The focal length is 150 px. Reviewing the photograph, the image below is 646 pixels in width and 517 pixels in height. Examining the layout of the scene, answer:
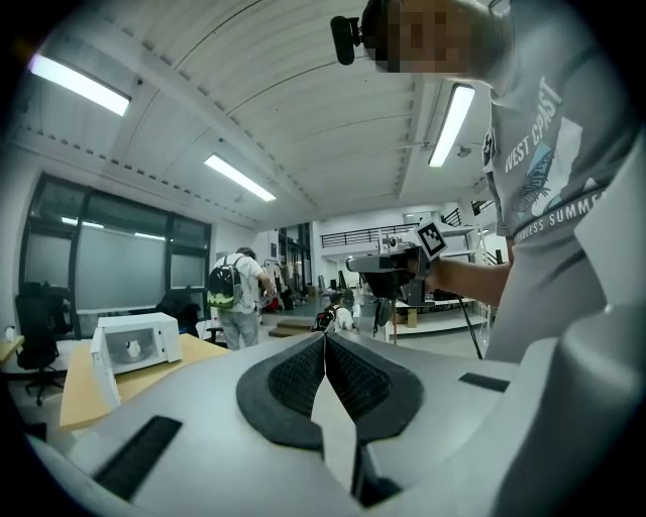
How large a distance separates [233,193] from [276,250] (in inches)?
106.91

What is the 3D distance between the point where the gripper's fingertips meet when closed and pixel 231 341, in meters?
1.979

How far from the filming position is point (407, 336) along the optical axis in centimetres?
247.4

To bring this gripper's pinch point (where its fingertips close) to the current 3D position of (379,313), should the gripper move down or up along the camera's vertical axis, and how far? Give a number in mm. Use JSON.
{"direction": "down", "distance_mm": 659}

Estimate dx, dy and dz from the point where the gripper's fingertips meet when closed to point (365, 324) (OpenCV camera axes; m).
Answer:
(0.941, 1.462, 3.171)

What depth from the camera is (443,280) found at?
262 millimetres

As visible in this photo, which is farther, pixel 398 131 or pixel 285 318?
pixel 285 318

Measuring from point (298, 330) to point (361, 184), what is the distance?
3.397 meters

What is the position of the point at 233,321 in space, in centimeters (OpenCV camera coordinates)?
(-104.0, 72.0, 152.3)

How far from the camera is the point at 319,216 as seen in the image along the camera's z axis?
376.9cm

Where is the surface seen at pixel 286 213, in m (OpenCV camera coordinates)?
(-1.053, -1.244, 4.014)

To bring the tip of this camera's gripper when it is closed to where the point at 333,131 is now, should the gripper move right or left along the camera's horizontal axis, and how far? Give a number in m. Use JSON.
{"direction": "right", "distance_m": 0.104}

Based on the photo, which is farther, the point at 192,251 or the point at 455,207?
the point at 455,207

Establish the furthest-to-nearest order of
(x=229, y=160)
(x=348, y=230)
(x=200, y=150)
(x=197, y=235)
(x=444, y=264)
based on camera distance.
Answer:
(x=348, y=230) > (x=197, y=235) > (x=229, y=160) > (x=200, y=150) > (x=444, y=264)

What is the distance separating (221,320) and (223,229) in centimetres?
265.9

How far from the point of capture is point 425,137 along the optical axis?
60.09 inches

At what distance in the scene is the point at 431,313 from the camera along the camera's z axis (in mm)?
2786

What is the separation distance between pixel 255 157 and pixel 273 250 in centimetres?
374.2

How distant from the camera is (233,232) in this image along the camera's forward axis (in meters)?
3.620

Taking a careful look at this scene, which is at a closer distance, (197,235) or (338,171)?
(338,171)

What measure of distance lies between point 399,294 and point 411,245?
96 mm

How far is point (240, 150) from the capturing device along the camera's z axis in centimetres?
146.8

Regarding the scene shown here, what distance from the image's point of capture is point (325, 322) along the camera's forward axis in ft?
7.585

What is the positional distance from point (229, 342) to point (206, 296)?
2280 millimetres

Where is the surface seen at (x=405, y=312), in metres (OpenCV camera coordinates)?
(1.604, 1.070, 2.738)

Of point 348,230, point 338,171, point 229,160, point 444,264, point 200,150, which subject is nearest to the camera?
point 444,264

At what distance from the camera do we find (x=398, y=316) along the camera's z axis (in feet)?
9.001
